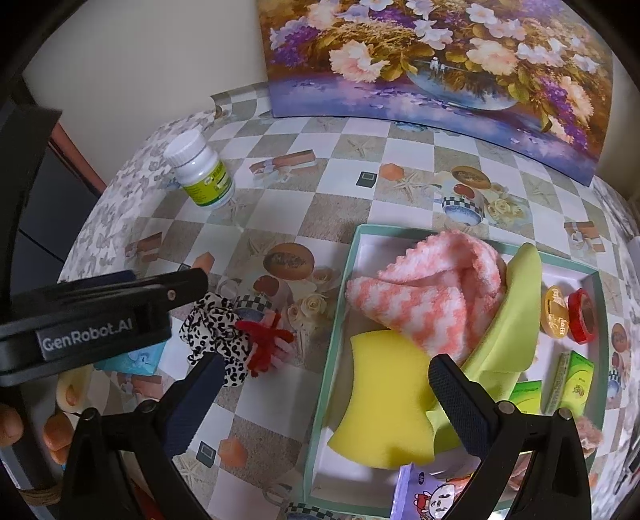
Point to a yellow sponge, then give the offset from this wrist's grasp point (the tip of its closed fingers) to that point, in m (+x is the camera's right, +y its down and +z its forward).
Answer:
(384, 400), offset (0.038, 0.040, 0.013)

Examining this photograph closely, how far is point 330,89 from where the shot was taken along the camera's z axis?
297mm

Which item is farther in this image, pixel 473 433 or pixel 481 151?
pixel 481 151

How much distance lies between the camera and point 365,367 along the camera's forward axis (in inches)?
6.09

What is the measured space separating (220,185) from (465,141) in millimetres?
343

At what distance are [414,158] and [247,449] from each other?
36.8 centimetres

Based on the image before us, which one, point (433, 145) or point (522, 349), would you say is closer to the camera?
point (522, 349)

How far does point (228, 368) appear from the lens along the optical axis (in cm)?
18.9

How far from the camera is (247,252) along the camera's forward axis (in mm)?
252

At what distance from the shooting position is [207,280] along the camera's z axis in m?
0.137

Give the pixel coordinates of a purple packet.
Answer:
(424,496)

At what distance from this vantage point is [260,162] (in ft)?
1.026

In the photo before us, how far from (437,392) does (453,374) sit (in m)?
0.017

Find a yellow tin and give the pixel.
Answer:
(556, 312)

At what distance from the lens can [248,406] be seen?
18.9 centimetres

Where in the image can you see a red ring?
(582, 316)

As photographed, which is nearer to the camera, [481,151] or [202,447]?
[202,447]

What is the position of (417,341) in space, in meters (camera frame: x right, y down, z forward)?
(0.058, 0.037, 0.142)

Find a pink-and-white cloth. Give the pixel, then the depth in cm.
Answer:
(432, 292), 15.3 cm

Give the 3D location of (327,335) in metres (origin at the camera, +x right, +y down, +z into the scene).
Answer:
(0.003, 0.045, 0.204)

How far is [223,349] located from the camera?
0.184 meters

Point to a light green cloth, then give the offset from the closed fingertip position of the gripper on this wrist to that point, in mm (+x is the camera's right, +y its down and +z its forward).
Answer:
(508, 336), offset (117, -1, -7)

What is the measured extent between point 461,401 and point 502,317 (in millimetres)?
77
